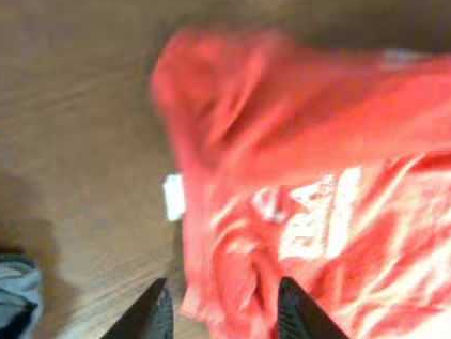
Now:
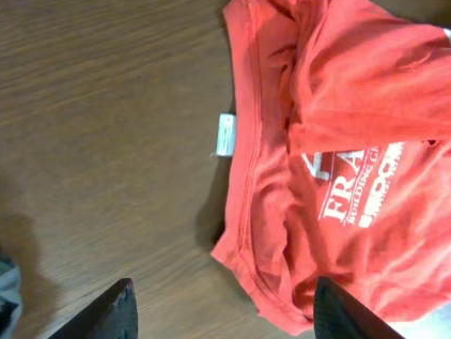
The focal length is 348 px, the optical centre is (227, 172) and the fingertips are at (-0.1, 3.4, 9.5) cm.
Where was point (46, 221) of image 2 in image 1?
[66, 226]
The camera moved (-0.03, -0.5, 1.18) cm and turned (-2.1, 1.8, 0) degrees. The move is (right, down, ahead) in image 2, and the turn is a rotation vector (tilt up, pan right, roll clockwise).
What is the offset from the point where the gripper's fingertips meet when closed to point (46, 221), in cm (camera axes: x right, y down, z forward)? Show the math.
In image 1: (66, 226)
Lens distortion: small
With the camera's turn undone = (66, 226) rotated by (2.1, -1.8, 0) degrees = (53, 214)
Disparity in x = 53 - 46 = 7 px, too small to triangulate
Depth ≈ 26.6 cm
Right of the camera = (x - centre x) · depth / focal length = (46 - 227) · 26.6 / 348 = -13.8 cm
Down from the camera = (y - centre y) · depth / focal length = (221 - 172) · 26.6 / 348 = 3.7 cm
From the fingertips = (right, down, depth) - fingertips = (-13.8, 3.7, 26.6) - (-0.1, 3.4, 9.5) = (-13.7, 0.3, 17.1) cm
Would the fingertips close on that exact spot? no
